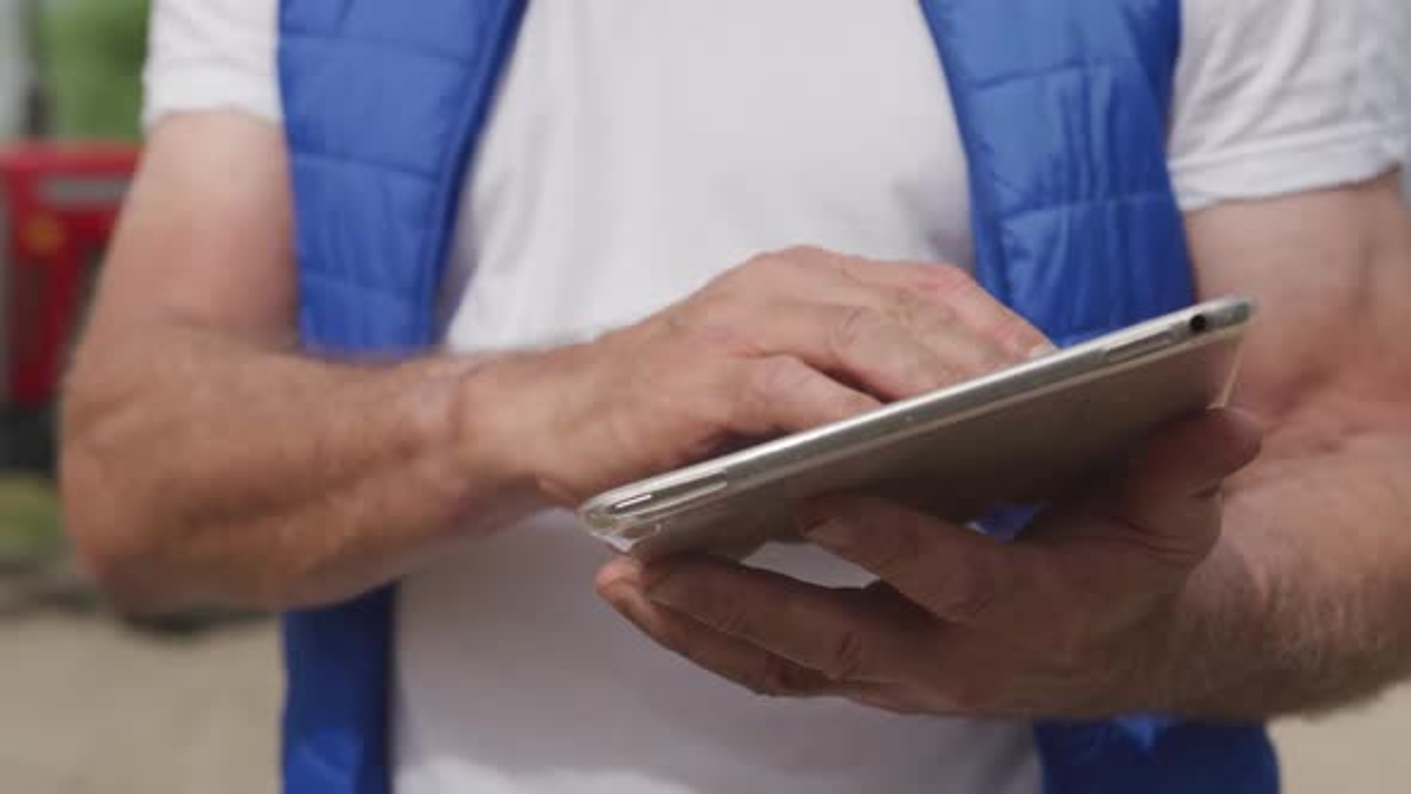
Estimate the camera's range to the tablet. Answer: roughly 714 mm
